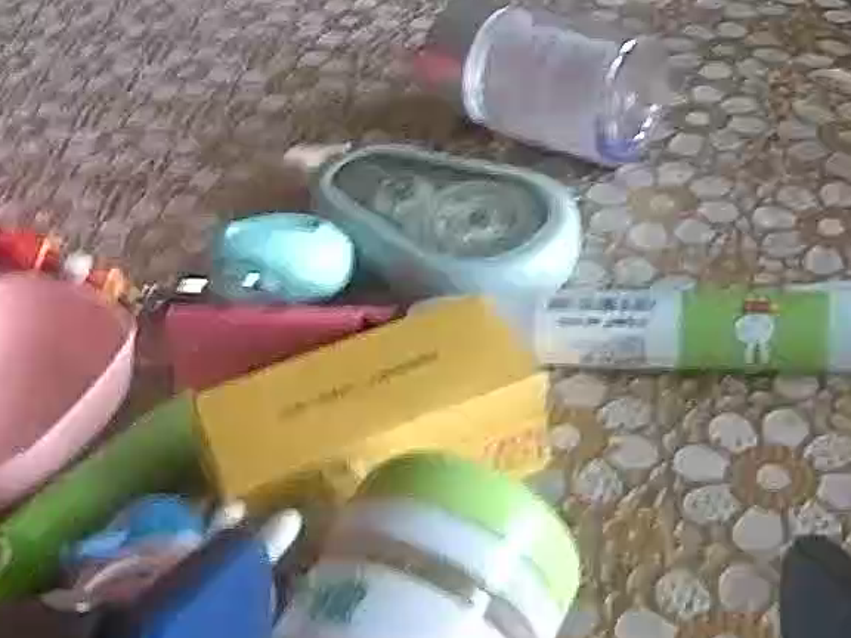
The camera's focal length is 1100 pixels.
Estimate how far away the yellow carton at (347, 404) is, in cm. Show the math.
Real span ≈ 7.2 cm
Opposite edges: (197, 423), (546, 380)
Span in pixels = √((546 − 197)² + (423 − 380)²) = 352 px
Distance from the camera = focal length × real span ÷ span in pixels = 1100 × 7.2 ÷ 352 = 22.5 cm
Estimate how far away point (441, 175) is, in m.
0.31
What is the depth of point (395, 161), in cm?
31.9
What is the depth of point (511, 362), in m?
0.23
